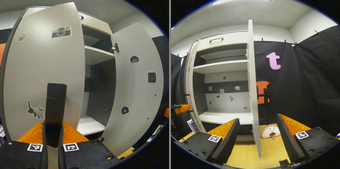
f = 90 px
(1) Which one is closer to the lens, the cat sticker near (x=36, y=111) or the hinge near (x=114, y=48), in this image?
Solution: the cat sticker
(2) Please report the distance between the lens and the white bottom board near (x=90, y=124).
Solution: around 477 millimeters
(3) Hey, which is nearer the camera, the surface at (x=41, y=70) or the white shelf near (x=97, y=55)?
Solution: the surface at (x=41, y=70)
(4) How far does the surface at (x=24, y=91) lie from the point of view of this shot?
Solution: around 163 millimeters
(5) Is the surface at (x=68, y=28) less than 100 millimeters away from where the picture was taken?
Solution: no
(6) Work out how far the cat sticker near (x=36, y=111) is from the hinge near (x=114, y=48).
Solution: around 473 millimeters
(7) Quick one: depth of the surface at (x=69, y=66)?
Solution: around 165 millimeters
